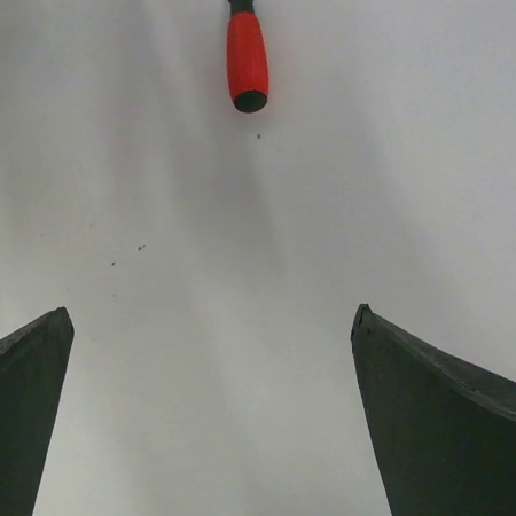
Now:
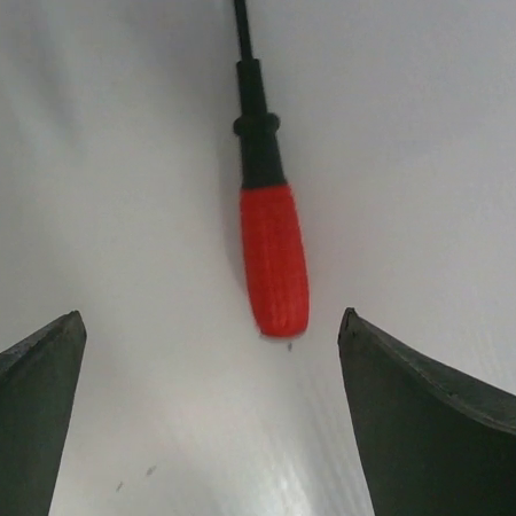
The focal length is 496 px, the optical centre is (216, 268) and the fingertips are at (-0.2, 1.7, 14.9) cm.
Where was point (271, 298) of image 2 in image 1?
[240, 74]
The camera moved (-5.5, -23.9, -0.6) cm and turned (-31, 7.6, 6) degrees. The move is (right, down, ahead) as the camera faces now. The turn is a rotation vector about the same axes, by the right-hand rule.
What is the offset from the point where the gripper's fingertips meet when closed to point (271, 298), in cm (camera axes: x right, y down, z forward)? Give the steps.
Same point in image 1: (240, 74)
Lens distortion: small
Corrected for the turn = (240, 74) rotated by (31, -7.6, -6) degrees = (116, -377)
Parallax in y = -377 - 298 = -675 px
Pixels from centre = -377 - 268 = -645 px
Depth = (focal length * move down - pixels from centre * move ahead) / parallax = (496 * (-23.9) - (-645) * (-0.6)) / (-675) = (-11854.4 - 387) / (-675) = -12241.4 / (-675) = 18.1 cm
Right of the camera = (x - centre x) * depth / focal length = (271 - 216) * 18.1 / 496 = 2.0 cm
Down from the camera = (y - centre y) * depth / focal length = (298 - 268) * 18.1 / 496 = 1.1 cm
From the fingertips = (right, down, depth) - fingertips = (2.0, 1.1, 18.1) - (-0.2, 1.7, 14.9) = (2.2, -0.6, 3.2) cm
If I closed now, would that point be between the fingertips? no
